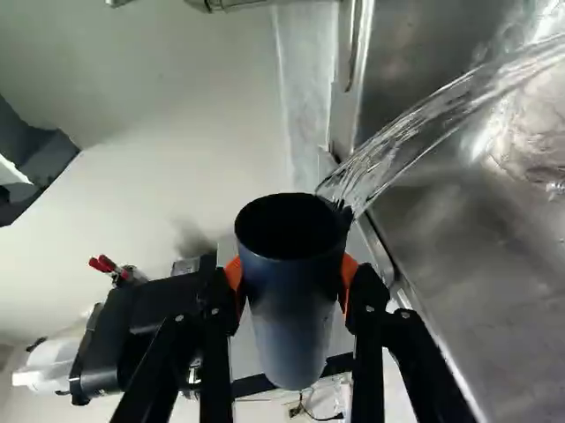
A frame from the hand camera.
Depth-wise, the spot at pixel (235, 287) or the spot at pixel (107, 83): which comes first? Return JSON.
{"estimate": "spot at pixel (235, 287)"}
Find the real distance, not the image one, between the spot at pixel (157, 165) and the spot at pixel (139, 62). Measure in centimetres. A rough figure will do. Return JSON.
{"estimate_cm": 21}
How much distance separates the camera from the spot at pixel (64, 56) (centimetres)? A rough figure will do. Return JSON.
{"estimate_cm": 32}
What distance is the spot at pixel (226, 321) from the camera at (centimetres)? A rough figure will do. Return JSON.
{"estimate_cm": 12}
